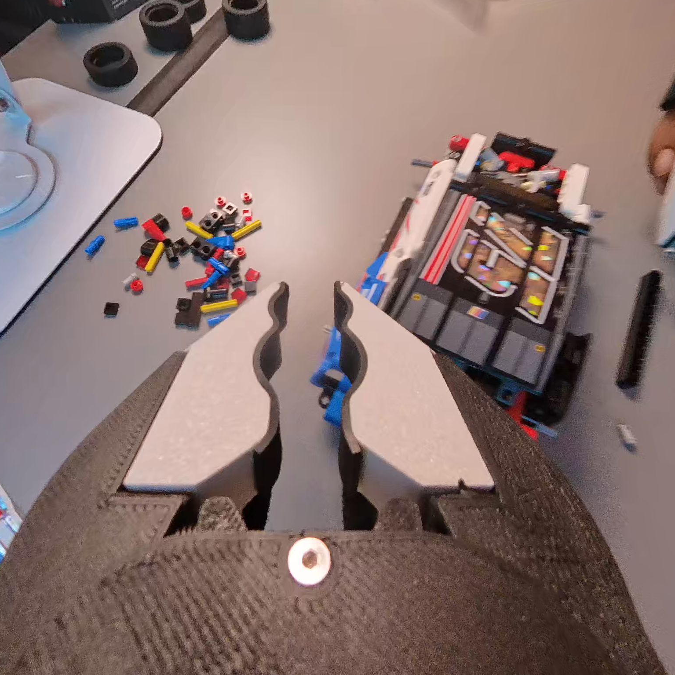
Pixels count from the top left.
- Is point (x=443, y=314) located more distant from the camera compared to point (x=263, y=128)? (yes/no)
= No.
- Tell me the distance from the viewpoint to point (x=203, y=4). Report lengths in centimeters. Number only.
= 32.4
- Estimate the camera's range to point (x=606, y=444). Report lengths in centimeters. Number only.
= 21.6
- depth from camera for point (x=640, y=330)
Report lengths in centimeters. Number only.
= 23.5
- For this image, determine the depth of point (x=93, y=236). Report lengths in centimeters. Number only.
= 24.1
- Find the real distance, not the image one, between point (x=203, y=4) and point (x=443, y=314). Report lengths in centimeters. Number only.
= 39.9
